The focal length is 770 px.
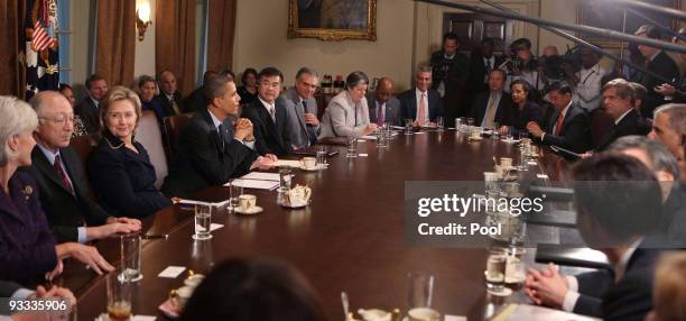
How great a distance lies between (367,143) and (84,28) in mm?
3244

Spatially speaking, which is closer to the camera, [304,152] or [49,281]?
[49,281]

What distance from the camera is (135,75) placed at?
7.87 metres

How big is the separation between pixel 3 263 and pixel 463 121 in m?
5.63

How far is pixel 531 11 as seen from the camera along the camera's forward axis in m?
9.98

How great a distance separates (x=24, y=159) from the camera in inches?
104

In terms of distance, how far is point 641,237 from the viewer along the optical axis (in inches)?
74.5

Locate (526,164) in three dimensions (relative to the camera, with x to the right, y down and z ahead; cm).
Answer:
(112, 2, 470)

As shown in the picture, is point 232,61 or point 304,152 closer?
point 304,152

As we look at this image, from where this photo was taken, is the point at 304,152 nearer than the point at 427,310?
No

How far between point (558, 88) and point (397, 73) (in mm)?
4332

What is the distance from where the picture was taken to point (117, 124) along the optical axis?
3.63 metres

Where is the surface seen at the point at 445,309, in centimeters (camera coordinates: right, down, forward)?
(27, 39, 202)

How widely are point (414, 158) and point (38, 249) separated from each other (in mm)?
2888

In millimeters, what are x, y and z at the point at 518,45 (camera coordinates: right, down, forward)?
(2108, -1381, 9258)

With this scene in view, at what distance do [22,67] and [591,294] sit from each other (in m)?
4.95

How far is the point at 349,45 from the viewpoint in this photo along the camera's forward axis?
34.9 feet

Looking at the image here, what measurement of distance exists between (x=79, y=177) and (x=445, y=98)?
6.85m

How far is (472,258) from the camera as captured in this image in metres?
2.53

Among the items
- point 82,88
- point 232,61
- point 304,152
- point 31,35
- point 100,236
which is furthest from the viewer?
point 232,61

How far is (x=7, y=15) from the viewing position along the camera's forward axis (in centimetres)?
573

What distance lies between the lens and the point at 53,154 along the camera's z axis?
10.6 feet

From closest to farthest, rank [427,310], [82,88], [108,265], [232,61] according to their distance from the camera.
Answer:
[427,310] < [108,265] < [82,88] < [232,61]
